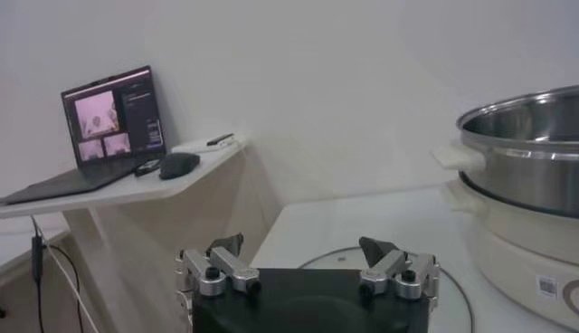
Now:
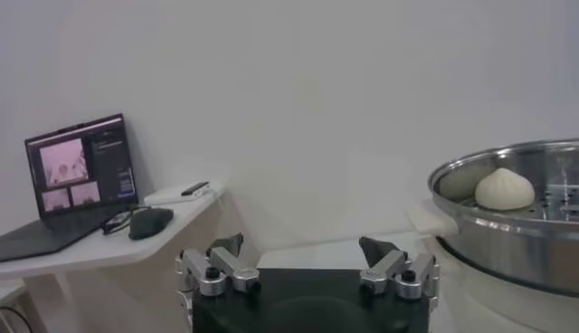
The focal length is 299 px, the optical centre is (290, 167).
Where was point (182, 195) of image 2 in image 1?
[207, 144]
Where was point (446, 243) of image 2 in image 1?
[471, 181]
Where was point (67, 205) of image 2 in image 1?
[101, 155]
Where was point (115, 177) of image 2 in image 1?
[144, 129]
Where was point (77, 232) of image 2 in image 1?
[111, 175]
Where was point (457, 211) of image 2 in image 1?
[486, 146]
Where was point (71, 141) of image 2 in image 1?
[103, 94]
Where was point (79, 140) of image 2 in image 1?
[110, 93]
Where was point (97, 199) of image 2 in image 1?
[128, 150]
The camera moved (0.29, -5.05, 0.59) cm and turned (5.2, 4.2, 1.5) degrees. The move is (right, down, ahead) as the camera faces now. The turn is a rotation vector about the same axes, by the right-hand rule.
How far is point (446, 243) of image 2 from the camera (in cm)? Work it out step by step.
Match in image 1: (471, 181)
Lens distortion: small
Without the rotation = (471, 181) rotated by (-5.2, -4.2, -1.5) degrees = (444, 203)
Disparity in y = 203 − 243 = -40 px
Pixels from centre = 203 − 167 = 36 px
Depth = (focal length × move down − pixels from centre × move ahead) / disparity = (299 × (-5.05) − 36 × 0.59) / (-40) = (-1509.95 − 21.24) / (-40) = -1531.19 / (-40) = 38.3 cm
